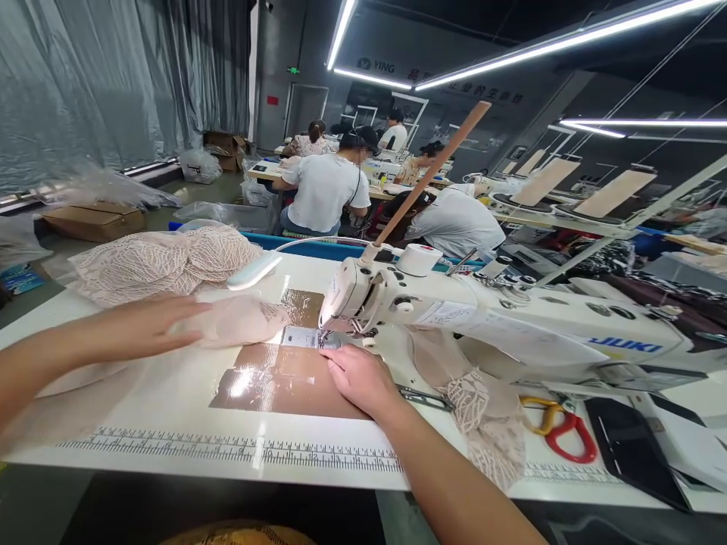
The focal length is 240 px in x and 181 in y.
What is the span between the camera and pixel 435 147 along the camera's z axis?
6.695 ft

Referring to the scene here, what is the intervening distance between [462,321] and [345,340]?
0.198 m

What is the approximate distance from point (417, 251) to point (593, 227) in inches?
20.41

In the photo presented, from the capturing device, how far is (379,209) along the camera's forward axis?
1864mm

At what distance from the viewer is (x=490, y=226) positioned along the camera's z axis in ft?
5.207

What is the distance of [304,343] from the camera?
1.259 ft

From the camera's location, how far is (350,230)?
2.172m

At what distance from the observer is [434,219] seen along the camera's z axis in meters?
1.504

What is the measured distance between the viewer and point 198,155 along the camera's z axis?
229.7 centimetres

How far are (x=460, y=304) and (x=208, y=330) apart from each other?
0.358m

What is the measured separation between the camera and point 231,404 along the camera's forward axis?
26.6cm

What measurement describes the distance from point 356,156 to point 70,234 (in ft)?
6.076

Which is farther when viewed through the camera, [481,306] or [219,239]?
[219,239]

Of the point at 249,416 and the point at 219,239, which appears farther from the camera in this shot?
the point at 219,239

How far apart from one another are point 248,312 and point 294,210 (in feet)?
3.094

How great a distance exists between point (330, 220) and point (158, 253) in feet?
3.001

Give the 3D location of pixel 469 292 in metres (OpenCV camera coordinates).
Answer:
(0.114, 0.029, 0.297)

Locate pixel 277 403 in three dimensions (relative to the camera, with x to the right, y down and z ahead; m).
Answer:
(-0.110, 0.224, 0.286)

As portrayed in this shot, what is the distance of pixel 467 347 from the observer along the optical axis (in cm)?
48.7

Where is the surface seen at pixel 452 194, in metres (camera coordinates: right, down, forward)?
(0.490, -0.597, 1.511)
